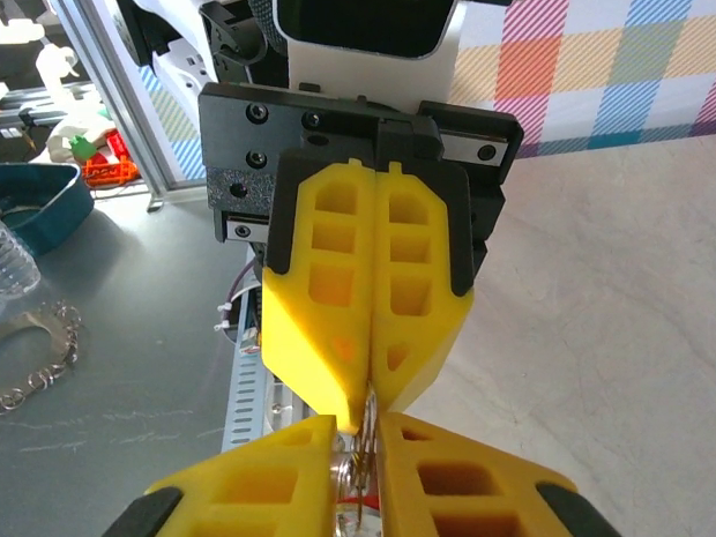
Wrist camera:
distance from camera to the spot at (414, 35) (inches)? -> 4.7 inches or so.
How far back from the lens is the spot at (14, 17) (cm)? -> The depth is 91.7 centimetres.
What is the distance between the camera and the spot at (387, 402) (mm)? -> It's about 94 millimetres away.
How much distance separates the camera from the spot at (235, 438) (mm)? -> 448 millimetres.
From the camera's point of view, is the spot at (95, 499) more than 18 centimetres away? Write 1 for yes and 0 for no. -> 1
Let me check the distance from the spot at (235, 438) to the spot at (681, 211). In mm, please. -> I get 629 millimetres.
